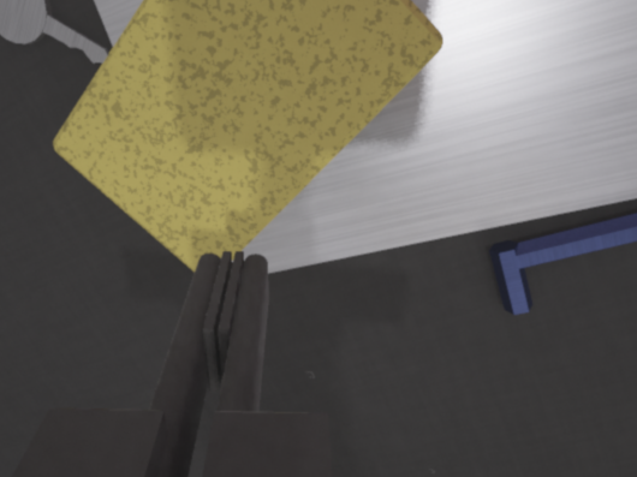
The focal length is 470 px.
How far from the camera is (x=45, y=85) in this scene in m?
0.17

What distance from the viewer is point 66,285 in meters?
0.20

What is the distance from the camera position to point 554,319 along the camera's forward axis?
17.8 centimetres

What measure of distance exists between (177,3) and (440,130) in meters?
0.09

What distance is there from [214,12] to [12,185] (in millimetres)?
121

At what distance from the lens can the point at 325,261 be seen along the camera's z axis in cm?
18.0

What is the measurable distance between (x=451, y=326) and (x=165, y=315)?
0.393ft

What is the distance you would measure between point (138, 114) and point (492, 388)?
16.8 cm

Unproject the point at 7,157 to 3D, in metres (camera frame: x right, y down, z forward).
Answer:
(-0.124, -0.032, 0.182)

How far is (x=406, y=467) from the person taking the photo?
0.711 ft

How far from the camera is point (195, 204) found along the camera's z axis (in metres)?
0.15

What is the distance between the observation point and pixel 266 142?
13.8cm

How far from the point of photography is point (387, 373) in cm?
19.8

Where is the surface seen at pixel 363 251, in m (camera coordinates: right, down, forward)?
(0.017, 0.005, 0.177)

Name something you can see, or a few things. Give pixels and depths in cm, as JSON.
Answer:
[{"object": "hex key", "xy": [572, 243], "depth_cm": 15.7}, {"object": "sponge", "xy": [242, 89], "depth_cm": 13.3}]
